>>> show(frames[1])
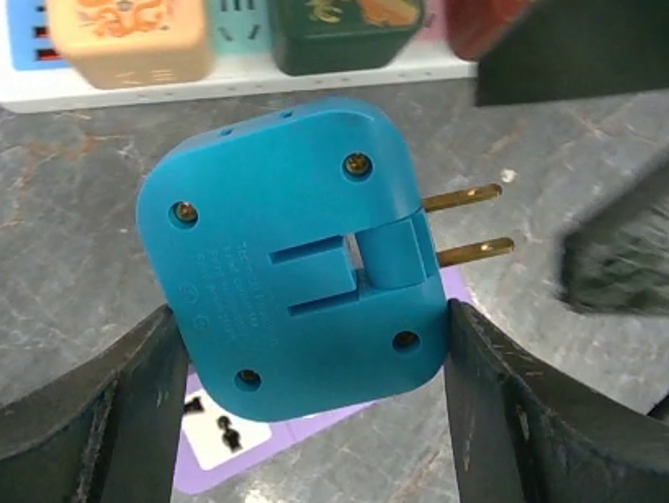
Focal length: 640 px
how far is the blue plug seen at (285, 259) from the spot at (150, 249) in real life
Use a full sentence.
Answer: The actual distance between the spot at (150, 249) and the blue plug seen at (285, 259) is close to 2.8 cm.
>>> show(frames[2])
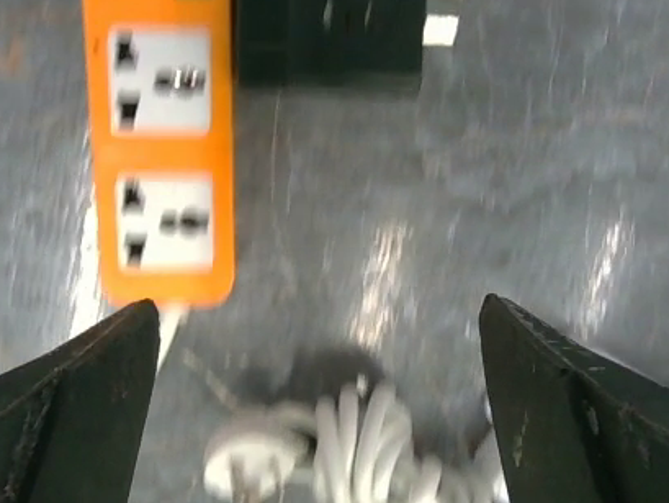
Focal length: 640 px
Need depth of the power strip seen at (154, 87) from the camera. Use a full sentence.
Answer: From the lens, the power strip seen at (154, 87) is about 21.7 cm away.
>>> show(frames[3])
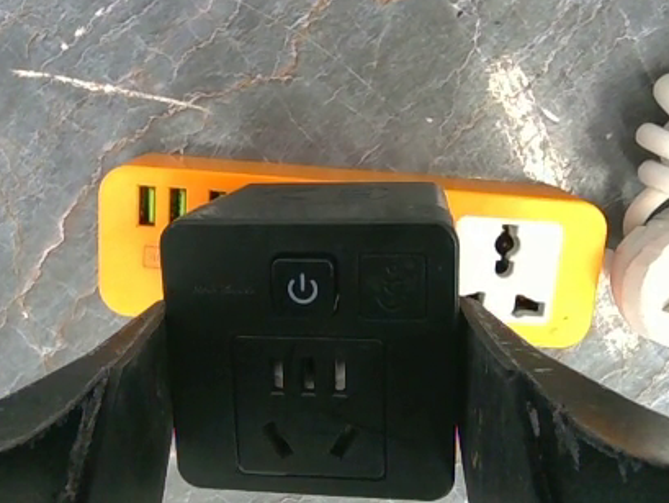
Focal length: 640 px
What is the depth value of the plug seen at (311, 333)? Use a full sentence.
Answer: The z-distance from the camera to the plug seen at (311, 333) is 12.6 cm.
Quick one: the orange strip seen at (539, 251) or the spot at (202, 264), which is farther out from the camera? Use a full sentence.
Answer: Of the spot at (202, 264) and the orange strip seen at (539, 251), the camera is farther from the orange strip seen at (539, 251).
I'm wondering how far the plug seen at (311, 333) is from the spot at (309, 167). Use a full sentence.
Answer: The vector from the spot at (309, 167) to the plug seen at (311, 333) has a length of 10.4 cm.
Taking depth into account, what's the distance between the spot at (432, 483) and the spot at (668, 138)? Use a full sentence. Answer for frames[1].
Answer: Measured in 3D, the distance from the spot at (432, 483) to the spot at (668, 138) is 22.8 cm.
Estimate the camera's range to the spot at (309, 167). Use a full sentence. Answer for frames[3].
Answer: The spot at (309, 167) lies at roughly 22.0 cm from the camera.
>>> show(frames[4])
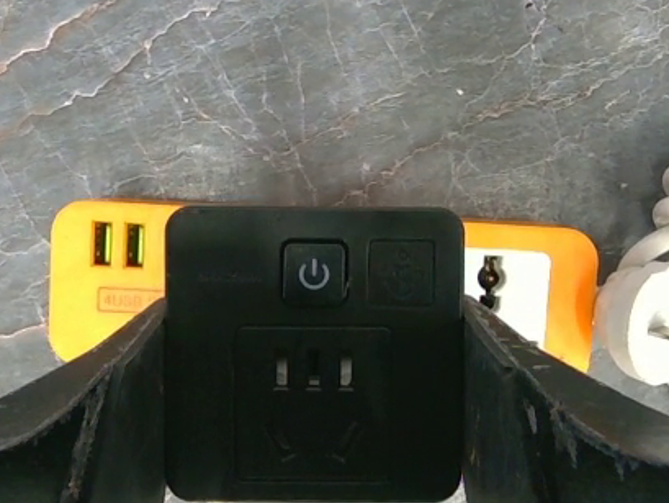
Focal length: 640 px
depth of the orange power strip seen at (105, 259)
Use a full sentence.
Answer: The camera sees the orange power strip seen at (105, 259) at a depth of 18.5 cm.
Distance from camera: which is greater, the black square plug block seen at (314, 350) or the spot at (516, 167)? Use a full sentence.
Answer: Comparing how far the black square plug block seen at (314, 350) and the spot at (516, 167) are from the camera, the farther is the spot at (516, 167).
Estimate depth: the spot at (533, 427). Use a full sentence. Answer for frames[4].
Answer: By my estimate, the spot at (533, 427) is 9.3 cm from the camera.
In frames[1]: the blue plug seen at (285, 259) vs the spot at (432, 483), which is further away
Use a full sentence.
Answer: Of the blue plug seen at (285, 259) and the spot at (432, 483), the more remote from the camera is the spot at (432, 483).
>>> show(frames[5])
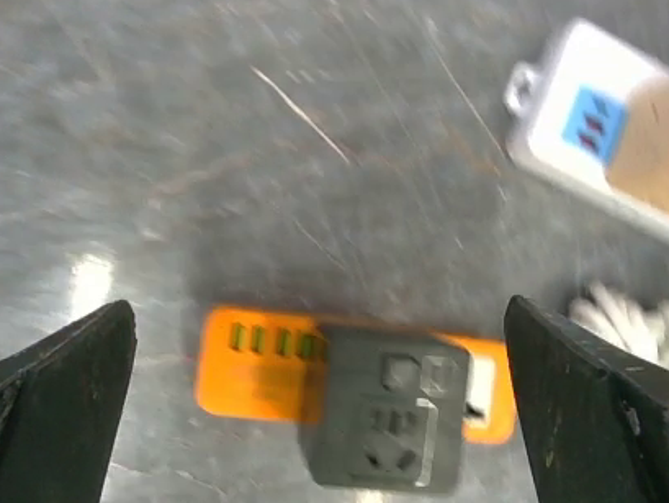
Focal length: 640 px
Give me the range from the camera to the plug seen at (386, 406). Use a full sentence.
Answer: In camera coordinates, the plug seen at (386, 406) has a depth of 24.8 cm.
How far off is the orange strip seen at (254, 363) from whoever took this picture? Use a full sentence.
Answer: Looking through the camera, the orange strip seen at (254, 363) is about 29.9 cm away.
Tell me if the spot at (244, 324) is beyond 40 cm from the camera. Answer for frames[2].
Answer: nope
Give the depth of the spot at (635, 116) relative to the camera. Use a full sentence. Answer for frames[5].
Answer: The camera is separated from the spot at (635, 116) by 33.0 cm.
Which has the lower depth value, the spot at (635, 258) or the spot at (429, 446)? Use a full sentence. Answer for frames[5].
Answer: Checking the spot at (635, 258) against the spot at (429, 446), the one with less depth is the spot at (429, 446).
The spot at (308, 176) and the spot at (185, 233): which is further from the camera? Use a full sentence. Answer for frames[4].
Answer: Between the spot at (185, 233) and the spot at (308, 176), the one that lies farther from the camera is the spot at (308, 176).
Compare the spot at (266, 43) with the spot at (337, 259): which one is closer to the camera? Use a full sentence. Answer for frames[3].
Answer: Between the spot at (266, 43) and the spot at (337, 259), the one closer to the camera is the spot at (337, 259).
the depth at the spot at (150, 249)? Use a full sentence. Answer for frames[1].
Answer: The spot at (150, 249) appears at a camera distance of 13.0 cm.
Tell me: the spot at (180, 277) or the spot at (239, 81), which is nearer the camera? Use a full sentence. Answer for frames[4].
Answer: Looking at the spot at (180, 277) and the spot at (239, 81), what sits nearer the lens is the spot at (180, 277).
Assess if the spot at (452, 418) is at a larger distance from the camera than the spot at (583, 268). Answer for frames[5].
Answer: nope
